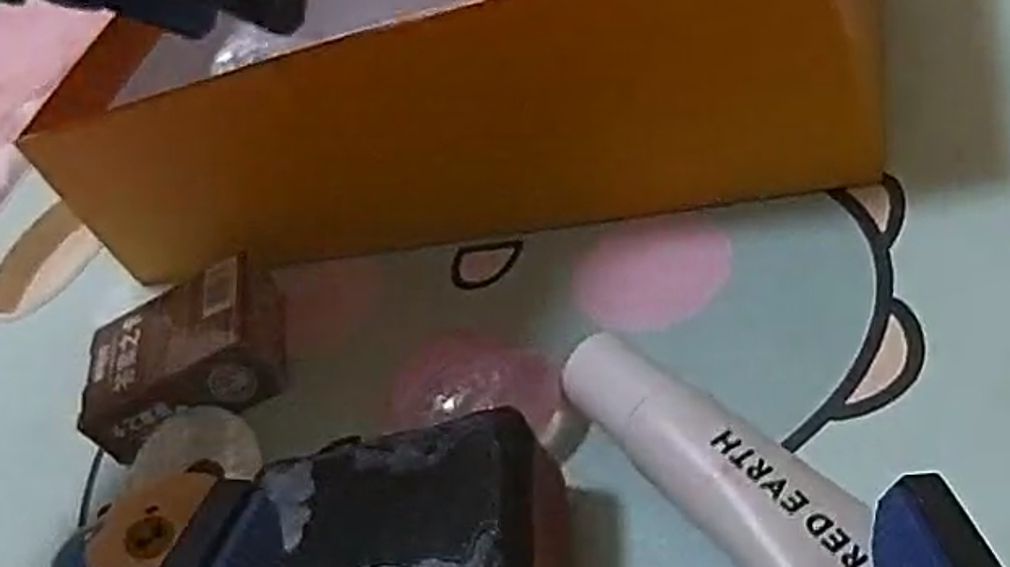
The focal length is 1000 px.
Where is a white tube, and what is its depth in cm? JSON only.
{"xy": [798, 533], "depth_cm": 14.6}
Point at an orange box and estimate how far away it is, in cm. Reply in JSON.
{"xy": [590, 0], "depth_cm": 19.0}
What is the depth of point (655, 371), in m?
0.182
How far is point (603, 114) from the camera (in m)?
0.212
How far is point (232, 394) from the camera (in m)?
0.240
